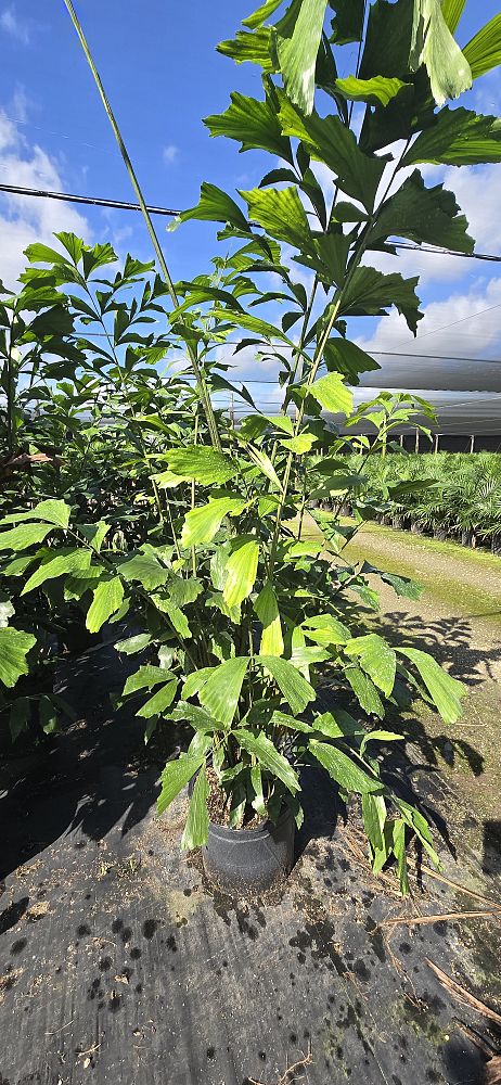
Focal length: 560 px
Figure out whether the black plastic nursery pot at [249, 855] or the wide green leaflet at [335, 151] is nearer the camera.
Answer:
wide green leaflet
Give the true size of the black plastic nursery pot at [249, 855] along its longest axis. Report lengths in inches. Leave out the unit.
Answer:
11.4
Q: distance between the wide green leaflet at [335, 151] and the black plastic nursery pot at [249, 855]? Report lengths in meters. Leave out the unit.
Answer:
1.787
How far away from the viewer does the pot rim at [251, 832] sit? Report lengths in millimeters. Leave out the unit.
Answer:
1667
